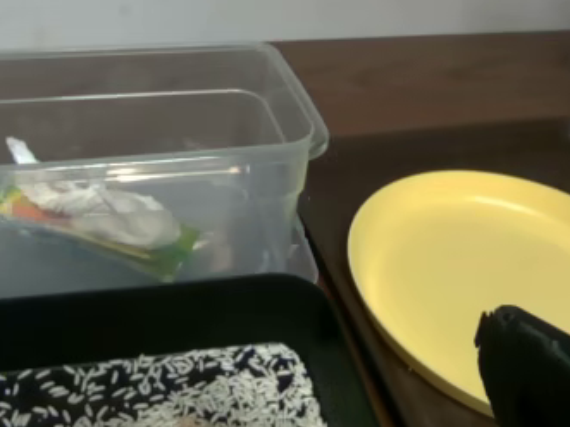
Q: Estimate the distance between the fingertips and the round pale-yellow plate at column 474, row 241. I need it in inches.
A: approx. 11.7 inches
